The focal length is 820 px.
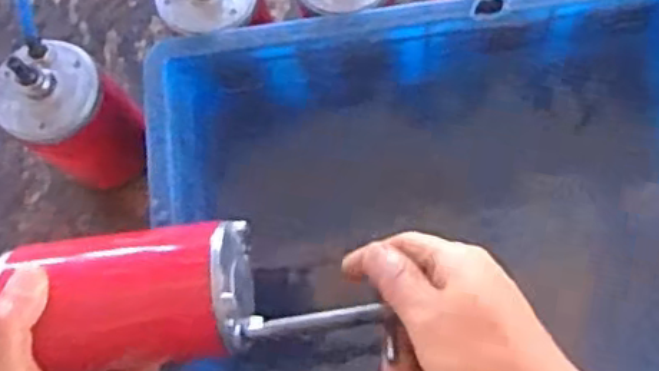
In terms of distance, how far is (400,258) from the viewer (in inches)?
19.07

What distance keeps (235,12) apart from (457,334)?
0.291 m

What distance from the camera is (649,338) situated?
35.17 inches

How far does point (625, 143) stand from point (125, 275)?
581 mm

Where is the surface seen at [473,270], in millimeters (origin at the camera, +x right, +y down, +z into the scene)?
(81, 47, 460)

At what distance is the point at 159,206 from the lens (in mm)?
561

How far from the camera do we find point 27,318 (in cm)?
46.4

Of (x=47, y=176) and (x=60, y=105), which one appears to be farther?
(x=47, y=176)

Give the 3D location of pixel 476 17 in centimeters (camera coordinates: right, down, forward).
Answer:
(10.5, -11.9, 56.9)

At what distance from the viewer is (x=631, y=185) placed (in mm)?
885

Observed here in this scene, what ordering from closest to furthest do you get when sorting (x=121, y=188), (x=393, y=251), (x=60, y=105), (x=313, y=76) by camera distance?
(x=393, y=251) → (x=60, y=105) → (x=313, y=76) → (x=121, y=188)

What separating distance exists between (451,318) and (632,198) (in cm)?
52.8

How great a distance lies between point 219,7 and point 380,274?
9.42 inches

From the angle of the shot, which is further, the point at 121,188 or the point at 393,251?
the point at 121,188

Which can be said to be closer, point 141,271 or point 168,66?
point 141,271

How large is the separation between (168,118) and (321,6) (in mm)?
132

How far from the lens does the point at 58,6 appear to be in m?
0.759

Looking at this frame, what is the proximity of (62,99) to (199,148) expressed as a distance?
10.8 centimetres

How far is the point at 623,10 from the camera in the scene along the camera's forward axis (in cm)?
58.4

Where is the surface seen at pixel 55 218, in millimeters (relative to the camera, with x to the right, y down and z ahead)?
(-223, 25, 717)

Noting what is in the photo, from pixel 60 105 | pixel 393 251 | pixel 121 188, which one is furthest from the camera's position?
pixel 121 188

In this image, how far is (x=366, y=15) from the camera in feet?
1.918

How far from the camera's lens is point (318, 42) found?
60.6 cm
